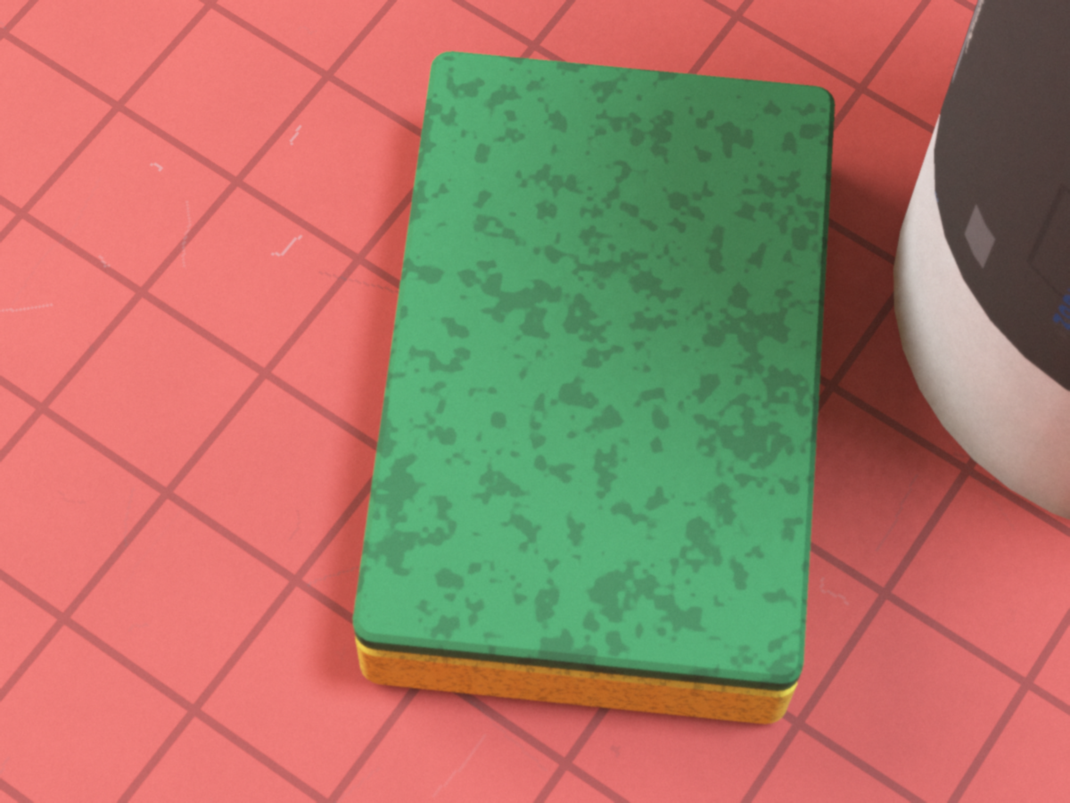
front-most of point (1024, 29), the sponge seen at (603, 391): Point (1024, 29)
direct distance point (625, 326)–the sponge seen at (603, 391): 12 mm
point (1024, 29) to point (1039, 454) dist: 87 mm
distance camera to point (927, 194): 363 mm
point (203, 777) distance from lens: 357 mm
point (688, 128) depth estimate: 378 mm
measured depth of point (625, 326): 363 mm
